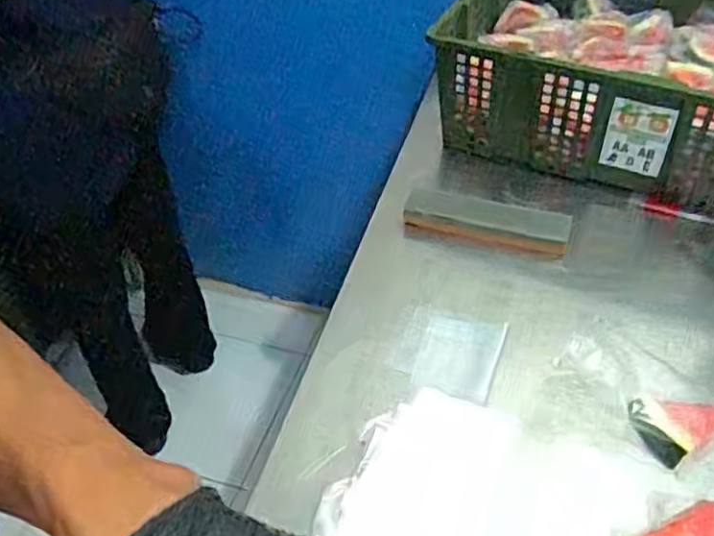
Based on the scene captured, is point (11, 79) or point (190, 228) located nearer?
point (11, 79)

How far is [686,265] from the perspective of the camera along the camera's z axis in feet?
2.953

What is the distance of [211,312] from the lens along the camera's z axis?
75.14 inches

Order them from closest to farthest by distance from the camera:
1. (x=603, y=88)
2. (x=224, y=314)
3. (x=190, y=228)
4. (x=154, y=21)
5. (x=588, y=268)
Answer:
(x=603, y=88) → (x=588, y=268) → (x=154, y=21) → (x=190, y=228) → (x=224, y=314)

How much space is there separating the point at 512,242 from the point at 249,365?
1.193m

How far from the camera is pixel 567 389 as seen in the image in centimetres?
64.2

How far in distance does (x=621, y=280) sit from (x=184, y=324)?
119.9cm

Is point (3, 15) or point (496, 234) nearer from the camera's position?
point (496, 234)

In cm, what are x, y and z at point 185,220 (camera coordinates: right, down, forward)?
(-40.2, -11.0, 163.7)

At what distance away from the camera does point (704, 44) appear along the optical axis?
87.4 centimetres

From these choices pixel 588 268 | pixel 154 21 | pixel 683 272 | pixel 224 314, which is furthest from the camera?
pixel 224 314

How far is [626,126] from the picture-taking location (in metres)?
0.830

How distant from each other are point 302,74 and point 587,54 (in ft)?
1.813

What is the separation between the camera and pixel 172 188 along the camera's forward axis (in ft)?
4.930

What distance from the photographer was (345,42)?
1233mm

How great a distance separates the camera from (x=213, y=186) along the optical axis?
1414mm

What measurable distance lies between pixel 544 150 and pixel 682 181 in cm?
18.1

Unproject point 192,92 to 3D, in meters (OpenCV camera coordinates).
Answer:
(-0.317, -0.337, 1.360)

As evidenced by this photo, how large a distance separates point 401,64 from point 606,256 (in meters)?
0.416

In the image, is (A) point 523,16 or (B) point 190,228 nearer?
(A) point 523,16

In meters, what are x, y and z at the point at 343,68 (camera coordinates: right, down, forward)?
(-0.023, -0.341, 1.198)

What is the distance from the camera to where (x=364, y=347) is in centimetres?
75.7

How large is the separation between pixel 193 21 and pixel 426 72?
0.573 meters
